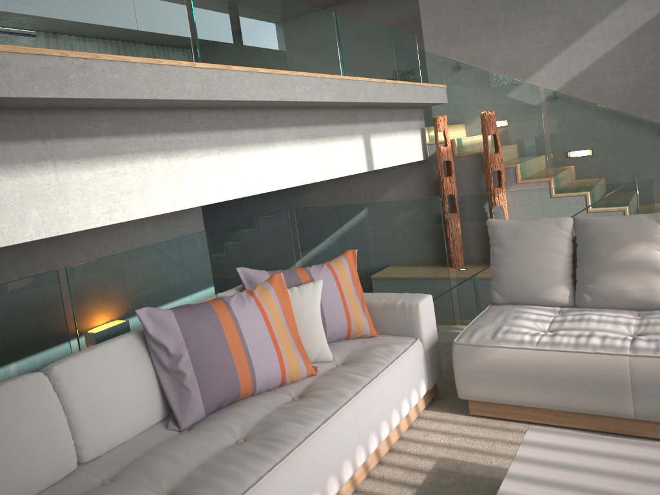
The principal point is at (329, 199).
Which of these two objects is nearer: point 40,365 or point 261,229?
point 40,365

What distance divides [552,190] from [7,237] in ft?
10.4

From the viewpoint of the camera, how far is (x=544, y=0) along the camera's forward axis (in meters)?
6.83

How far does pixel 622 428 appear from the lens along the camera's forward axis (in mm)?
2487

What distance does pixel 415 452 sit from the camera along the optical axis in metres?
2.60

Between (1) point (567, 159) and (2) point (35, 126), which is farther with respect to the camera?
(1) point (567, 159)

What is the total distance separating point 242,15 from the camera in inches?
144

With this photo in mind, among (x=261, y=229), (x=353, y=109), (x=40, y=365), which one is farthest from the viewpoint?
(x=353, y=109)

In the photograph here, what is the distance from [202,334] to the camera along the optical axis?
2375 mm

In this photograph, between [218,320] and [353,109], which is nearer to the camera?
[218,320]

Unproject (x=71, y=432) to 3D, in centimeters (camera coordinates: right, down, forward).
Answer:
(-94, 85, 208)

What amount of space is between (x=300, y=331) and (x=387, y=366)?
1.48 ft

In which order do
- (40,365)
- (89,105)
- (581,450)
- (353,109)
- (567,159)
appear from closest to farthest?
1. (581,450)
2. (89,105)
3. (40,365)
4. (353,109)
5. (567,159)

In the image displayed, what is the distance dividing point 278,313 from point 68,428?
3.10 ft

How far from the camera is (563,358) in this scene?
2.54 meters

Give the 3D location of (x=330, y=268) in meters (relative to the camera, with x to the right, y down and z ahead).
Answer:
(0.01, 0.37, 3.07)

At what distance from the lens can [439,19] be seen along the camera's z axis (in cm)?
752

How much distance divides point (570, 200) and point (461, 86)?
2714 millimetres

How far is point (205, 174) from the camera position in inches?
134

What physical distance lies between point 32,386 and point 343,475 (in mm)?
1193

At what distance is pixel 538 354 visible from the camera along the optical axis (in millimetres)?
2602

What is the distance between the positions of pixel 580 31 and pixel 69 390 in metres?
6.58

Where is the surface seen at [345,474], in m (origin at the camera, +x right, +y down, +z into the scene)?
(0.06, 1.07, 2.22)
